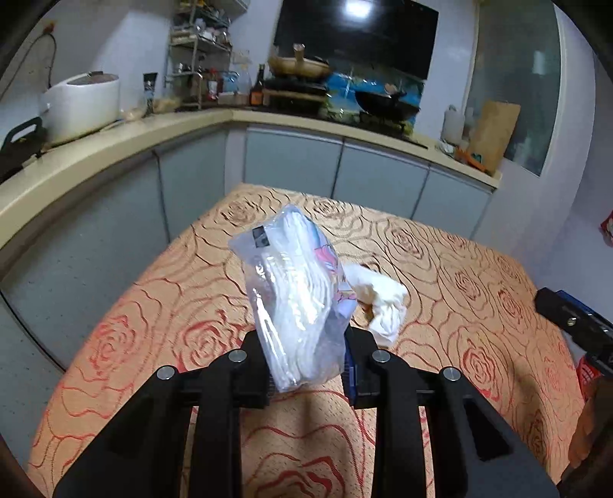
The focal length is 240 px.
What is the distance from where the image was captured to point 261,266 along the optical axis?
88mm

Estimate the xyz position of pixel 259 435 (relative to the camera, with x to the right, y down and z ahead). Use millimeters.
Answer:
(-31, 119, 120)

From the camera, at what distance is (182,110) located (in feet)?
2.354

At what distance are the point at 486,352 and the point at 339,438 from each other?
0.195 m

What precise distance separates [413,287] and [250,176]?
79.9cm

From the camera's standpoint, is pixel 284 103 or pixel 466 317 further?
pixel 284 103

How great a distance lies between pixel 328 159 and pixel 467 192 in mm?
636

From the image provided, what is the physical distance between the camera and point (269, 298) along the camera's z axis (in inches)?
3.26

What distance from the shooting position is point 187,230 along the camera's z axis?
0.937 feet

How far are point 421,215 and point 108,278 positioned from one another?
3.566 feet

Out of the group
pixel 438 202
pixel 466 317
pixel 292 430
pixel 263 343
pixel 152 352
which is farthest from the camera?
pixel 438 202

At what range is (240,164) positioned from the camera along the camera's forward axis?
865mm

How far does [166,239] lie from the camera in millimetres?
537

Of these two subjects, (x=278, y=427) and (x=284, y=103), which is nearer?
(x=278, y=427)

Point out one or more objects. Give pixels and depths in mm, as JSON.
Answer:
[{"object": "table", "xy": [479, 276], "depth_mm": 313}, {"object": "crumpled white paper wad", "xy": [379, 303], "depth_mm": 198}]

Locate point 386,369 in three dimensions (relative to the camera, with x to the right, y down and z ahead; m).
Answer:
(0.027, 0.038, 0.068)

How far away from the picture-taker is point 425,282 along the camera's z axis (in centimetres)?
27.7

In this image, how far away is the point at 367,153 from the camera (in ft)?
2.653
